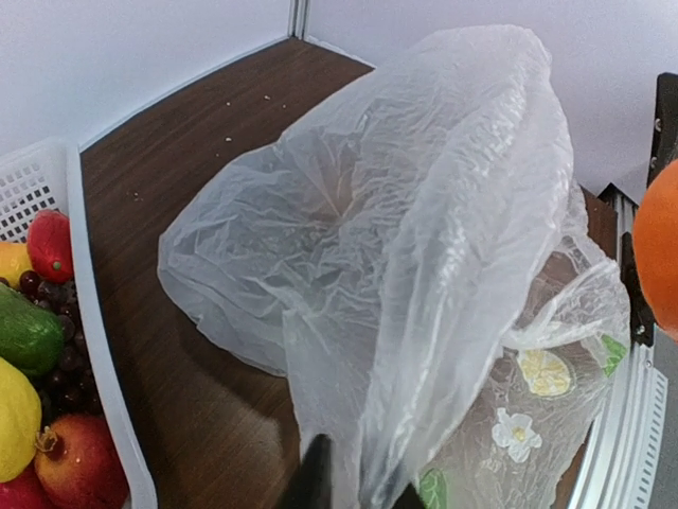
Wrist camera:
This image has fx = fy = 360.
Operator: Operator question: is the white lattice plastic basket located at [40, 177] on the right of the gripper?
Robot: nope
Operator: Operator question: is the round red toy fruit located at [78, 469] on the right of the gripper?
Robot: nope
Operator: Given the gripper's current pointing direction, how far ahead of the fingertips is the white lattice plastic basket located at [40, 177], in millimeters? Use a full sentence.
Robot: The forward distance from the fingertips along the approach axis to the white lattice plastic basket located at [40, 177] is 199 mm.
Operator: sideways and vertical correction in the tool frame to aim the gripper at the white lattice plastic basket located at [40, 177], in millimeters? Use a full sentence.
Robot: Move the gripper 304 mm to the left and 61 mm up.
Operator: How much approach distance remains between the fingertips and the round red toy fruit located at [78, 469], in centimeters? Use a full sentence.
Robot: The fingertips would draw level with the round red toy fruit located at [78, 469] after a forward move of 1.9 cm.
